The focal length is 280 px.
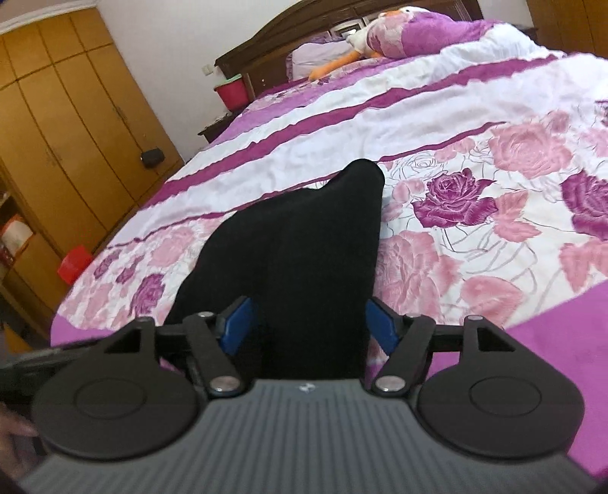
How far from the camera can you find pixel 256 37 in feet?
5.857

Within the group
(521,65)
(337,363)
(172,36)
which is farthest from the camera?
(172,36)

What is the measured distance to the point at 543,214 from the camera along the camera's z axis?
18.5 cm

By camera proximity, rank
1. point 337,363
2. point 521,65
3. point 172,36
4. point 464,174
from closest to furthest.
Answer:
1. point 337,363
2. point 464,174
3. point 521,65
4. point 172,36

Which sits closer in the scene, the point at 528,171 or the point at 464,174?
the point at 528,171

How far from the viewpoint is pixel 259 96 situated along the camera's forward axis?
5.878 feet

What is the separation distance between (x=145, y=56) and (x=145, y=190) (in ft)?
4.431

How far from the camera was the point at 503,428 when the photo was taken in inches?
1.35

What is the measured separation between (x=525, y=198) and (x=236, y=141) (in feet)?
3.219

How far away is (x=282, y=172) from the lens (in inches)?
19.27

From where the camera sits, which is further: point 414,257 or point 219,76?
point 219,76

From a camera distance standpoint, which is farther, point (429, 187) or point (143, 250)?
point (143, 250)

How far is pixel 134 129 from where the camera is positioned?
2.133 meters

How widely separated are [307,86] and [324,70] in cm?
15.5

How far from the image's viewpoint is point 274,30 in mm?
1734

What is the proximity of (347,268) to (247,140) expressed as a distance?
2.668 ft

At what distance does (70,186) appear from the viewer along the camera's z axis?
4.963 ft

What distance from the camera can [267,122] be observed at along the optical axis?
109.2cm

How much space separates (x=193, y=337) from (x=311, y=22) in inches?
88.44

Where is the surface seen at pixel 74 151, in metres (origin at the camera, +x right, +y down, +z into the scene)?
(-1.803, -0.636, 1.543)

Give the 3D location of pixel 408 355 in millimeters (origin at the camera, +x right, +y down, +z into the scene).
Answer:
(27, 32, 67)

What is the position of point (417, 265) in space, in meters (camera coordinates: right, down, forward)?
(0.090, 0.026, 0.222)

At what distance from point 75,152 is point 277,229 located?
2.284 meters
